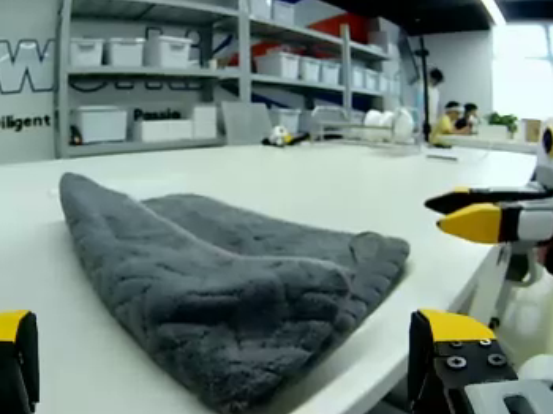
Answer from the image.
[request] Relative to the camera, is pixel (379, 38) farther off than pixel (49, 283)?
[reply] yes
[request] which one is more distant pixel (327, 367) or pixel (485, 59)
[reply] Of pixel (327, 367) and pixel (485, 59), the one with the larger depth is pixel (485, 59).
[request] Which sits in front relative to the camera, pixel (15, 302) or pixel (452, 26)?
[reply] In this photo, of pixel (15, 302) and pixel (452, 26), the one closer to the camera is pixel (15, 302).
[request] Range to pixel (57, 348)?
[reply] Relative to the camera, pixel (57, 348) sits at a depth of 6.1in.
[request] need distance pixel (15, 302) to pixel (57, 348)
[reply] The distance from pixel (15, 302) to pixel (57, 348) is 2.9in.
